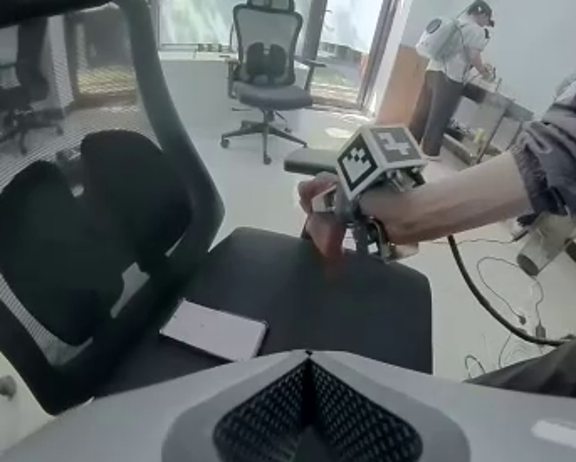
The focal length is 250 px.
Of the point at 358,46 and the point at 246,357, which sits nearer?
the point at 246,357

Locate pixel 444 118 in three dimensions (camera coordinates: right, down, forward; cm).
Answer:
(146.1, -107.5, 201.3)

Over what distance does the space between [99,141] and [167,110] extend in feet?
0.476

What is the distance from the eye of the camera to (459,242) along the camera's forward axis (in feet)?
4.439

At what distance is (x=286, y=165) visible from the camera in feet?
1.471

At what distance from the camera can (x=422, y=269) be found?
3.802 ft

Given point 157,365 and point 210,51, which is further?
point 210,51

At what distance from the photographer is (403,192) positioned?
0.260 m

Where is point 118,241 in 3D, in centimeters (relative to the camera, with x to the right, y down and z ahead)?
(-25.9, 1.5, 35.1)

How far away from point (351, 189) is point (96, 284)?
37.2 cm

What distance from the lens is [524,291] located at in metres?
1.098

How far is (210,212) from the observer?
1.733 feet

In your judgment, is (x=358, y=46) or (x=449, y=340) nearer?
(x=449, y=340)

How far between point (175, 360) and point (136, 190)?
10.76 inches

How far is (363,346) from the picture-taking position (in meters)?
0.370

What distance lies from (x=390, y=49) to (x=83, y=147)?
3.312 m

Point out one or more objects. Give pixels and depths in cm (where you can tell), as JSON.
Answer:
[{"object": "reddish cloth", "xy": [321, 241], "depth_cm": 41.1}, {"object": "black mesh-backed office chair", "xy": [24, 194]}, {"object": "pale card", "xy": [214, 330], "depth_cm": 38.8}]

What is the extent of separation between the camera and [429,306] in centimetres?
42.1
